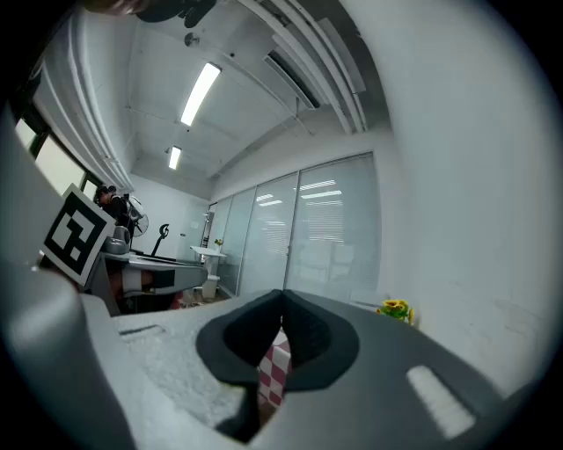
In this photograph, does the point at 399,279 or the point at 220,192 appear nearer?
the point at 399,279

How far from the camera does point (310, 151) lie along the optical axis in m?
1.914

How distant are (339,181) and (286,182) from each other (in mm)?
921

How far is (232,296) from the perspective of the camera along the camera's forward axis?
236.6 centimetres

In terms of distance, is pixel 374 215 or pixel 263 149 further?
pixel 263 149

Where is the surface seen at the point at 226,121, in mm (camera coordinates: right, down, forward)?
(-1190, -2194, 2261)

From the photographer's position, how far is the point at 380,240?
108.3 centimetres

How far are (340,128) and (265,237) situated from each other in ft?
6.774

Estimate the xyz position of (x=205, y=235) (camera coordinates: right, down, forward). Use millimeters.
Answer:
(-2845, 357, 4472)

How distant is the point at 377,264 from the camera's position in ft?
3.426

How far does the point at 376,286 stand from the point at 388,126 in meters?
1.850

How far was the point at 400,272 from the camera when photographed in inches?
34.57

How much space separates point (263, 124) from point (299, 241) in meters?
2.436

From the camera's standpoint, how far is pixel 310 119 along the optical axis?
212.1cm

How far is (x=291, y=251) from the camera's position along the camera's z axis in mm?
1744

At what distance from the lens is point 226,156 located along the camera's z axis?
3.420m

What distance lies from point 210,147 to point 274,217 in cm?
285.0

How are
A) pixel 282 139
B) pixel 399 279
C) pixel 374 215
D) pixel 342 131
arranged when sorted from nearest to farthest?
pixel 399 279, pixel 374 215, pixel 342 131, pixel 282 139

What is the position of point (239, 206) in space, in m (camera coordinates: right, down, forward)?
(-1.007, -0.431, 2.998)

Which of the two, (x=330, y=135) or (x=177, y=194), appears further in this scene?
(x=177, y=194)

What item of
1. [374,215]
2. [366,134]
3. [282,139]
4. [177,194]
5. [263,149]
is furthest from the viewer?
[177,194]

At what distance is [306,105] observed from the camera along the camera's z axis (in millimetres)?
1400

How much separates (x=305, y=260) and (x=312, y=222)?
0.476 m
